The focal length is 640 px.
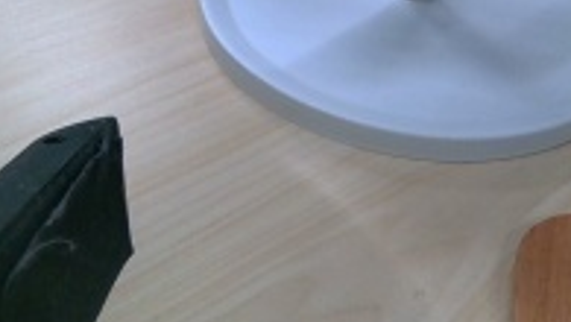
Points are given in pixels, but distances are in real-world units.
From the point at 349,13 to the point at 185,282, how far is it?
15.1 centimetres

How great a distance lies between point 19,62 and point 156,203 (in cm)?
9.9

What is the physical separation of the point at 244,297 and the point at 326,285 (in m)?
0.026

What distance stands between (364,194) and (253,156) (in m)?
0.043

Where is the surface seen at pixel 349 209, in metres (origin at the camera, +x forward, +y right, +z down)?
(0.222, 0.022, 0.017)

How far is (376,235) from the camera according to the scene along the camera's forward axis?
0.215 metres

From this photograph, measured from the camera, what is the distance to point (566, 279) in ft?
0.640

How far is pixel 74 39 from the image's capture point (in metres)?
0.281

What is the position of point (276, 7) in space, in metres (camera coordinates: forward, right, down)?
(0.288, -0.004, -0.071)

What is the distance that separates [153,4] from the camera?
30.3 centimetres

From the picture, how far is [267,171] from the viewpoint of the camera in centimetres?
23.3

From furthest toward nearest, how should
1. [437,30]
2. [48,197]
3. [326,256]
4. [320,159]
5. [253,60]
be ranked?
[437,30], [253,60], [320,159], [326,256], [48,197]

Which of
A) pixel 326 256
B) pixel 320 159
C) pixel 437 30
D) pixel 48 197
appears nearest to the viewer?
pixel 48 197

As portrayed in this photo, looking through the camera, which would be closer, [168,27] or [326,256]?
[326,256]

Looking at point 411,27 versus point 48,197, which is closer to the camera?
point 48,197

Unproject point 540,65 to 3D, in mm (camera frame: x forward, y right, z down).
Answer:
(268, 110, -41)

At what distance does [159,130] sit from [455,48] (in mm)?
132

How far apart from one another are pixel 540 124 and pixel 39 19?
222mm

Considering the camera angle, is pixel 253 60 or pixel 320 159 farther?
pixel 253 60

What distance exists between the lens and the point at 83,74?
0.264m

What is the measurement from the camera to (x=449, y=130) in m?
0.236

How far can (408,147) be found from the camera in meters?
0.237

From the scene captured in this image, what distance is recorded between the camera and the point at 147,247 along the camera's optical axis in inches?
8.17
